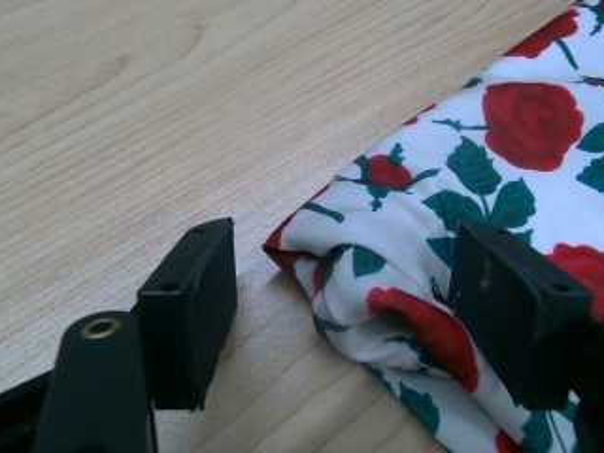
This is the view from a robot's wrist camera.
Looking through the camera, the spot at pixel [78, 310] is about 10.3 cm away.
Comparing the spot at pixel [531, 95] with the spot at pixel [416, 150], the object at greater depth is the spot at pixel [531, 95].
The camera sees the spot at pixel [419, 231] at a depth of 9.2 cm.
